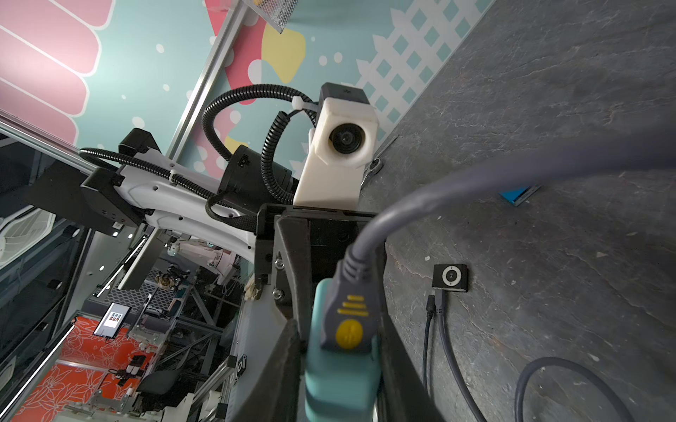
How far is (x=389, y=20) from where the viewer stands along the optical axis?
1.818ft

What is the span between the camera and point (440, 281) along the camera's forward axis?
0.972 feet

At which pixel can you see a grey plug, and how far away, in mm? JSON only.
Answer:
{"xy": [347, 321], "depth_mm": 68}

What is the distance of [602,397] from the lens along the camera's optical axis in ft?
0.54

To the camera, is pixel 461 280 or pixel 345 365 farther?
pixel 461 280

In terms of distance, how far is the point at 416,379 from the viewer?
0.06 m

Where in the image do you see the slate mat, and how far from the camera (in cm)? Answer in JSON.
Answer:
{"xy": [567, 91], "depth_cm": 28.3}

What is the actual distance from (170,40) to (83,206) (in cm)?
55.3

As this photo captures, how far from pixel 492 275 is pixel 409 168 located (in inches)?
9.98

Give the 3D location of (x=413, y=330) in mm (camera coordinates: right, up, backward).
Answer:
(104, -150, -301)

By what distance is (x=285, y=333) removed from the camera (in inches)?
3.01

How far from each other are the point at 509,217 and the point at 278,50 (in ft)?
1.84

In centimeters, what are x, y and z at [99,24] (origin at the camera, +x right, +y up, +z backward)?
(-49.9, 35.9, -50.3)

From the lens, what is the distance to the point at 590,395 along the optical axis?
0.558 ft

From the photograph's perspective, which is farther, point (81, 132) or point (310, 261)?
point (81, 132)

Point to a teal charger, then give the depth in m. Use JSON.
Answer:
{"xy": [340, 387], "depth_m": 0.064}

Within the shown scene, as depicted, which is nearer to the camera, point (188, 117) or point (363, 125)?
point (363, 125)

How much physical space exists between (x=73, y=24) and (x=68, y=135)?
9.72 inches

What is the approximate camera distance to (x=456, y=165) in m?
0.37

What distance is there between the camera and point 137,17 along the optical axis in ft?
1.66
